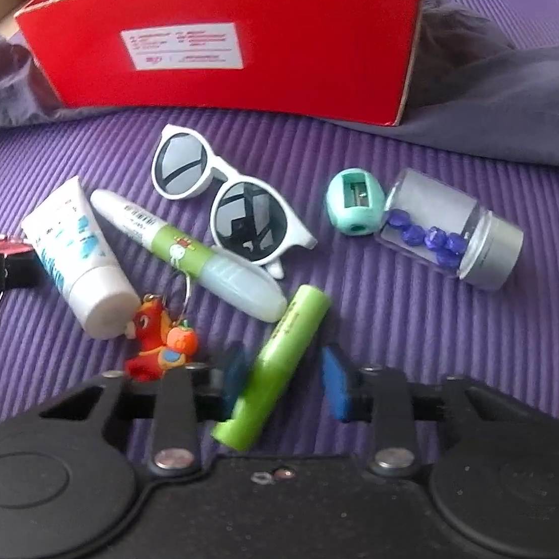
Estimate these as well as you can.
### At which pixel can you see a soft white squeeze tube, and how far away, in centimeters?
(76, 252), 18 centimeters

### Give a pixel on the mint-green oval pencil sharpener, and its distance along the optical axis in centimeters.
(352, 204), 19 centimeters

